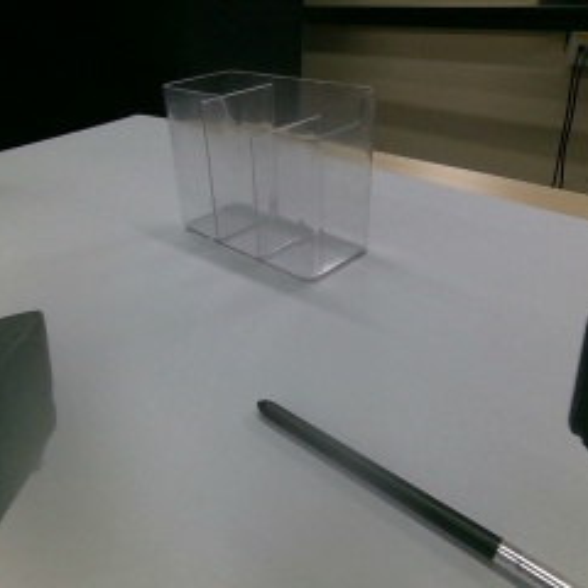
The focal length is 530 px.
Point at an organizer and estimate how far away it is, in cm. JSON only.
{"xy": [275, 175], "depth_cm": 29.0}
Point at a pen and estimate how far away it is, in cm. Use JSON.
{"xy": [498, 552], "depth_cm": 16.2}
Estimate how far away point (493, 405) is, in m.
0.218
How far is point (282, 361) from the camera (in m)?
0.252
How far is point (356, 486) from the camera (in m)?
0.189
